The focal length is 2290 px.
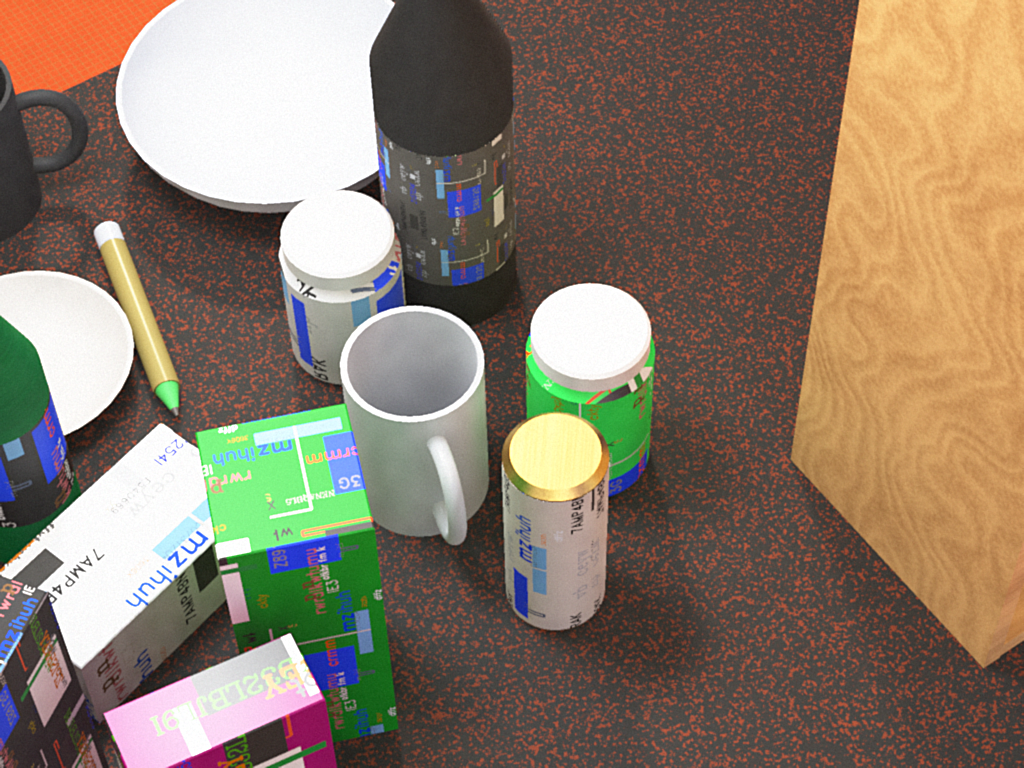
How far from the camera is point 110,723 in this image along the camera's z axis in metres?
1.011

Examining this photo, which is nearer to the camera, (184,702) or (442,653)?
(184,702)

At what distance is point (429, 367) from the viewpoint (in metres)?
1.246

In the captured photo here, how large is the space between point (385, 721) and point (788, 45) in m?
0.545

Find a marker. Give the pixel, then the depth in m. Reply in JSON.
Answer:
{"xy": [138, 314], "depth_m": 1.326}

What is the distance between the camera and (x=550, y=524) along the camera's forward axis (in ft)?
3.698

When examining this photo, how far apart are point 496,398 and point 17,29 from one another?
1259 millimetres

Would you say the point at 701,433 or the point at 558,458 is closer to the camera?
the point at 558,458

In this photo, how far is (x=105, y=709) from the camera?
3.886 ft

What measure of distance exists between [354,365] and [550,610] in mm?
165

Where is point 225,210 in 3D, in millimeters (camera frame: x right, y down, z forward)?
(-174, -106, 1392)

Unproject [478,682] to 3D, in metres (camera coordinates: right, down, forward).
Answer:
(-0.018, 0.157, 1.199)

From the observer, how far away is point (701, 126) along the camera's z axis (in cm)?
142.6

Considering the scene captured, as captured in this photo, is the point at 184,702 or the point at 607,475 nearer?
the point at 184,702

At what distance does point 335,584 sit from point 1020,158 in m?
0.364

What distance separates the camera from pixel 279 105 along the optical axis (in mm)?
1437

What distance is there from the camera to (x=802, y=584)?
123.1 centimetres

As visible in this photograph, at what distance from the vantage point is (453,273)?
1.295 meters
